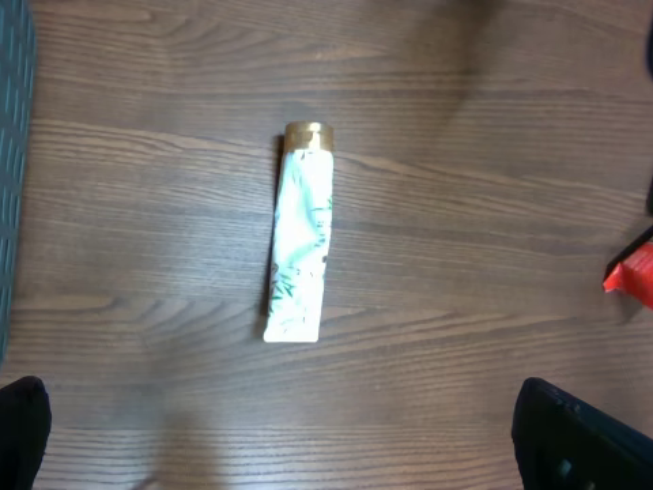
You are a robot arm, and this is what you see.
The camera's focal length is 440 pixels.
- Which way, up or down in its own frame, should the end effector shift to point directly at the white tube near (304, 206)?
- Down.
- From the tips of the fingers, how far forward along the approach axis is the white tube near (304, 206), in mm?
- 322 mm.
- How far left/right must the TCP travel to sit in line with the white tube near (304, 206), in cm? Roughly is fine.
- 3 cm right.
